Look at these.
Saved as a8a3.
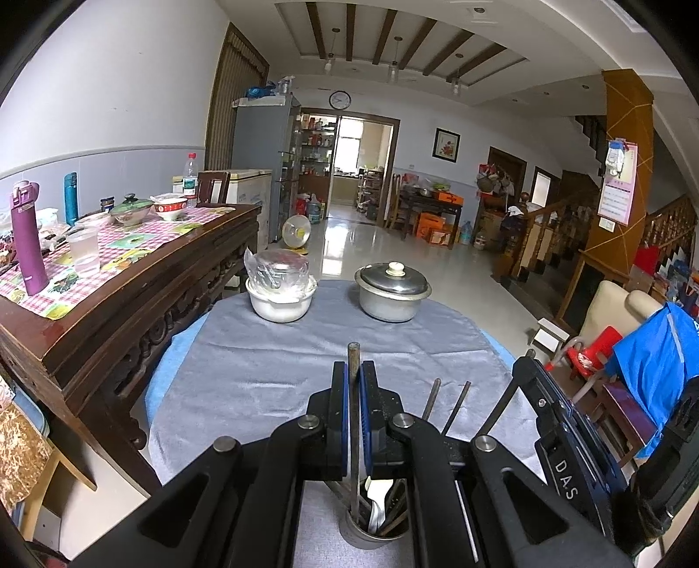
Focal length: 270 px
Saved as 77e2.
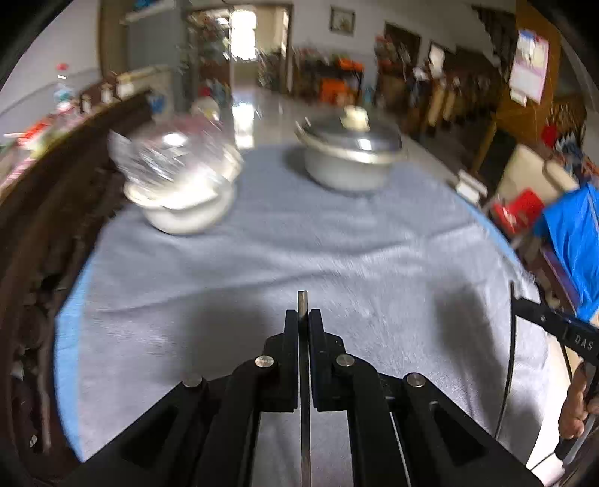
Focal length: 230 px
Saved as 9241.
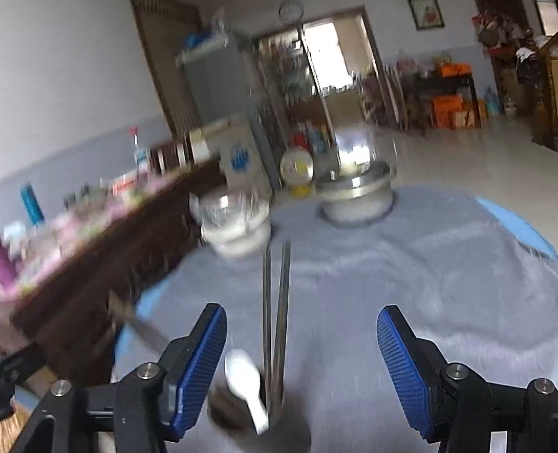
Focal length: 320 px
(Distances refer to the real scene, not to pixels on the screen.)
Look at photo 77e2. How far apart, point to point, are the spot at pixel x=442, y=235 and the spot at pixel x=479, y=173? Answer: 2.108 metres
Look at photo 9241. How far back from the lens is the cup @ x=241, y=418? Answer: 0.275 metres
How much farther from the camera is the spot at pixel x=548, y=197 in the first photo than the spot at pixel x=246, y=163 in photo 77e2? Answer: 3.931 metres
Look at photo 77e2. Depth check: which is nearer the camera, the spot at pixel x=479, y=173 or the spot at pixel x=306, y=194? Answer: the spot at pixel x=306, y=194
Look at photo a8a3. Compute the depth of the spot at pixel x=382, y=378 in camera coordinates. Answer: 0.533 metres
